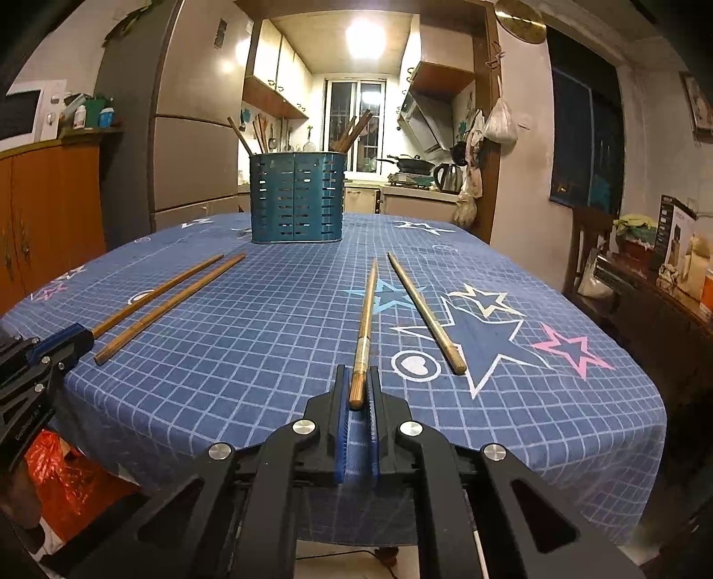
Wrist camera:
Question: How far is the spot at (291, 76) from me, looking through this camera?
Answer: About 198.8 cm

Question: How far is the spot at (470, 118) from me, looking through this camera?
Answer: About 142.7 cm

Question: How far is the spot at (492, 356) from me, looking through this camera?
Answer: About 15.8 cm

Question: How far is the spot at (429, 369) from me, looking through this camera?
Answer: About 14.7 cm

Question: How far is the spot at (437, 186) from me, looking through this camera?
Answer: About 163.7 cm

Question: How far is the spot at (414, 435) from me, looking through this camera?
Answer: About 7.4 cm

